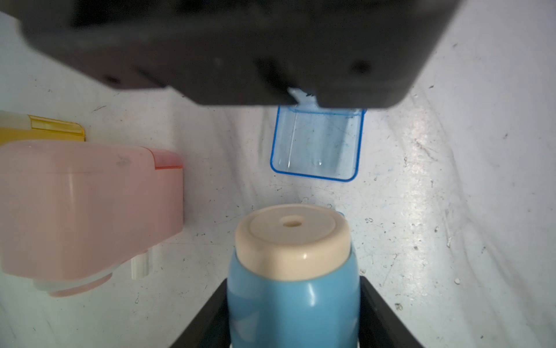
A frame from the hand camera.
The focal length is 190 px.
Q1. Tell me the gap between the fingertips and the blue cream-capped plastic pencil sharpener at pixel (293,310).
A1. around 1.5 in

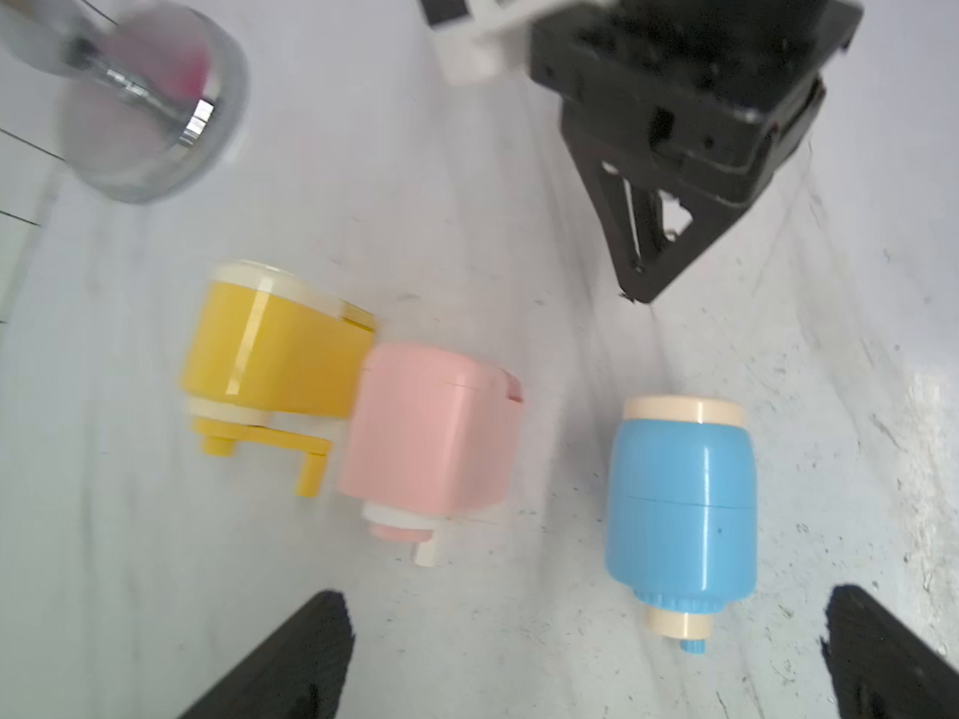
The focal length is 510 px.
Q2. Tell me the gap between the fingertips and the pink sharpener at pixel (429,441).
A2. around 4.7 in

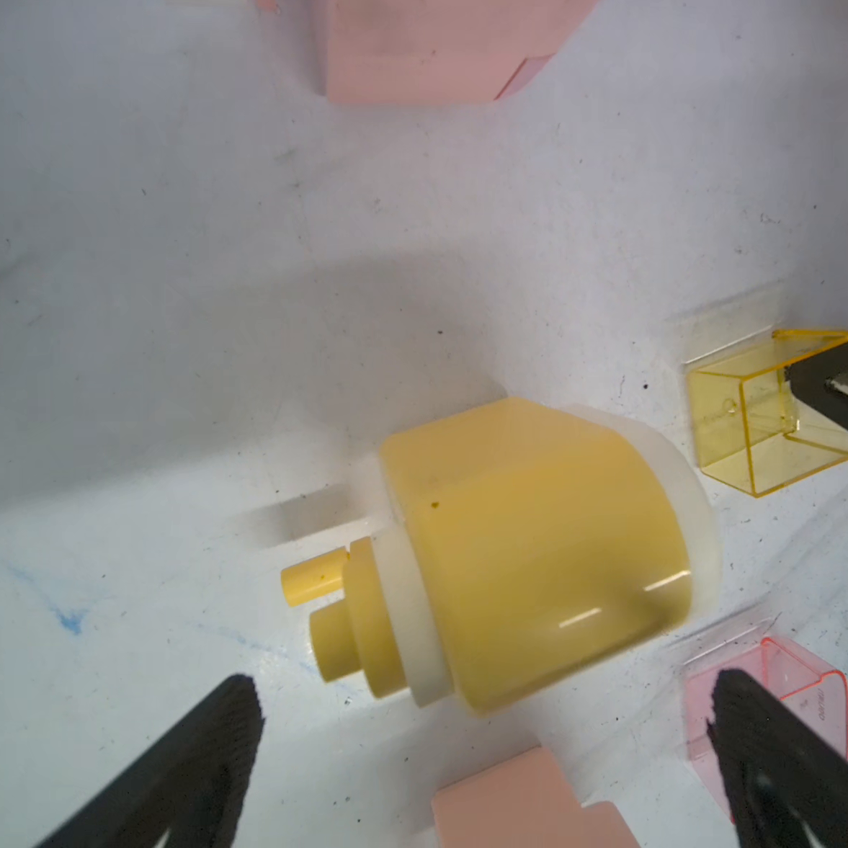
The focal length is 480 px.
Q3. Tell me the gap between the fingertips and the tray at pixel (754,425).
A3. around 6.6 in

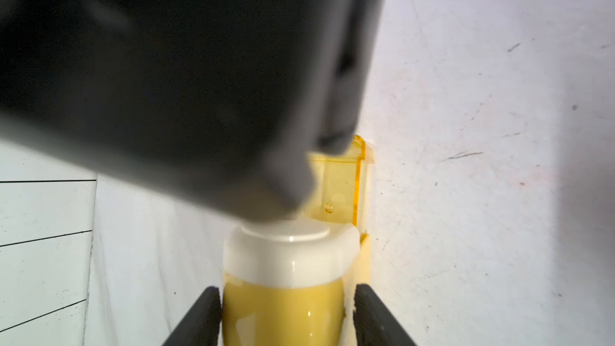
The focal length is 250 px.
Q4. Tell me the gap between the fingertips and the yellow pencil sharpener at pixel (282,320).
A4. around 0.9 in

